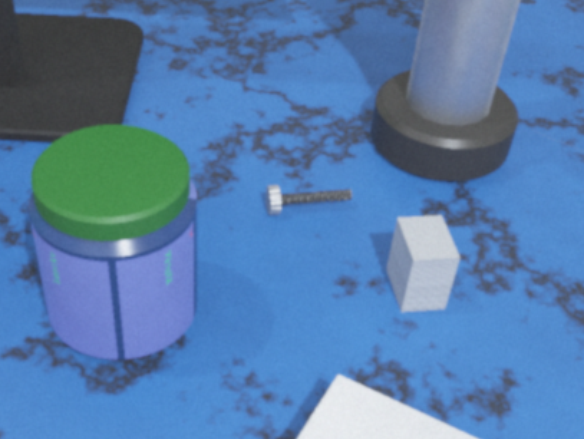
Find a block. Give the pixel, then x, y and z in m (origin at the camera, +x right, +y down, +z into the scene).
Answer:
(422, 263), at (0.071, 0.024, 0.466)

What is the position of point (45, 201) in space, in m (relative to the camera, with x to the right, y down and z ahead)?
(-0.115, -0.009, 0.388)

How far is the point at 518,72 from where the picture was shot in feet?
2.300

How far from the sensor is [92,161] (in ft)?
1.350

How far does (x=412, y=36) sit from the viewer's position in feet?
2.410

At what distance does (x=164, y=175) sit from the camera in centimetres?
40.7

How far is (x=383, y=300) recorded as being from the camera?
0.496 metres

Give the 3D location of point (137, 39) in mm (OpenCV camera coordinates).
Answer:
(-126, -146, 682)

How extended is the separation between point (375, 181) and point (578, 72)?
236mm

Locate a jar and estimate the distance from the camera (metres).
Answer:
[115, 240], 0.389 metres

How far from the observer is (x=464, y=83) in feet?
1.819

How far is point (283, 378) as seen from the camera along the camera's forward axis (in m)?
0.447

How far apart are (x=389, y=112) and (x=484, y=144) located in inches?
2.61

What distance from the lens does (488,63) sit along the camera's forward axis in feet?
1.800
